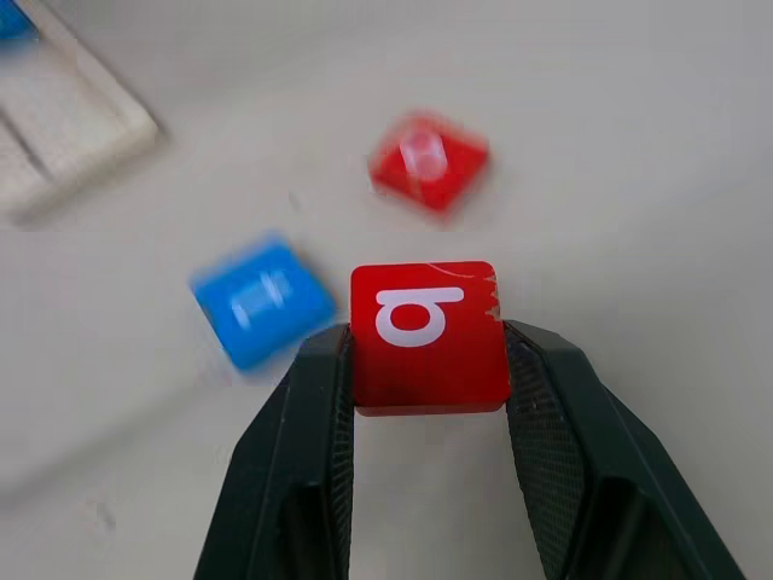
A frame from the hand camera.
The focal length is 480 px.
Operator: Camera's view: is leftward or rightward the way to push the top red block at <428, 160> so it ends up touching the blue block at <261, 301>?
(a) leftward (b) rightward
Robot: (a) leftward
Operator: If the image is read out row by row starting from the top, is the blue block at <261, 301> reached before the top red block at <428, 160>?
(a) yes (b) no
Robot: (b) no
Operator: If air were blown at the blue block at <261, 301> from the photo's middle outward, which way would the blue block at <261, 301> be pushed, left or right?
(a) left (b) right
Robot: (a) left
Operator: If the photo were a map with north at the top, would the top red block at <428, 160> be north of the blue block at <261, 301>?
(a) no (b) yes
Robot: (b) yes
